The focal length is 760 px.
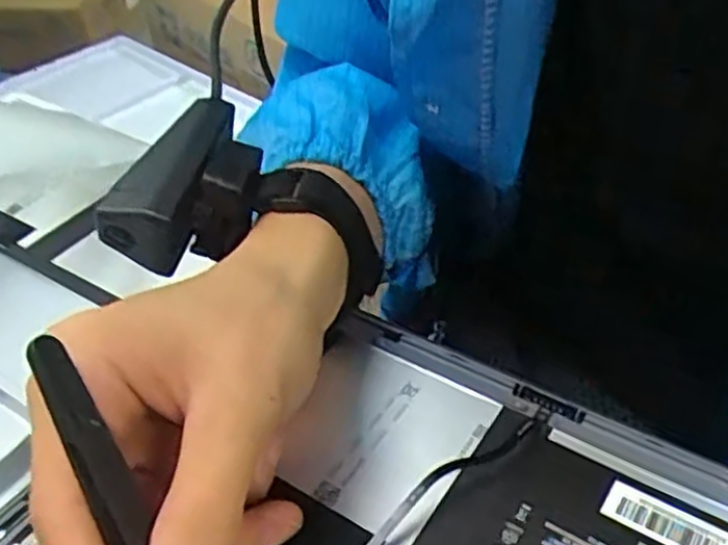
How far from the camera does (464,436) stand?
27.6cm

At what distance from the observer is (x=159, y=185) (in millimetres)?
274

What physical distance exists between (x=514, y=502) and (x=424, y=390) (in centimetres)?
5.6

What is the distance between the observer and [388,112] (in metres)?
0.340

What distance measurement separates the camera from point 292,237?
27.1 cm

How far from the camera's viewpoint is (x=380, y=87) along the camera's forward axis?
34.5cm

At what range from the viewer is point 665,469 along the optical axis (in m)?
0.261

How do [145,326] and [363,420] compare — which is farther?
[363,420]

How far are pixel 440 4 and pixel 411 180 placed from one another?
0.318 ft

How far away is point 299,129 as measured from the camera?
1.081 ft

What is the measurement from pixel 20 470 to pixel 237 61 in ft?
2.041

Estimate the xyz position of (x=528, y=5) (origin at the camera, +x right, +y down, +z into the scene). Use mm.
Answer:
(54, -87, 248)

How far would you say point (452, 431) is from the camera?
0.915ft

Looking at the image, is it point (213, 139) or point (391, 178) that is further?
point (391, 178)

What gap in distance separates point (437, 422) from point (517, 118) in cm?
11.8

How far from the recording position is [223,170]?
11.23 inches

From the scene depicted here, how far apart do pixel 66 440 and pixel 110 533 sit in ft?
0.085

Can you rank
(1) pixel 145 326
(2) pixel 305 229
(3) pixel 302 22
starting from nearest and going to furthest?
(1) pixel 145 326
(2) pixel 305 229
(3) pixel 302 22

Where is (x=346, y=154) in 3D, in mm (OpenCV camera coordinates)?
(-7, -50, 320)

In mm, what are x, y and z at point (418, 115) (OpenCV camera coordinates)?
(22, -63, 305)

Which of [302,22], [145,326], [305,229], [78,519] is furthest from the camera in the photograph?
[302,22]

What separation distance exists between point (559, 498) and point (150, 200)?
175mm
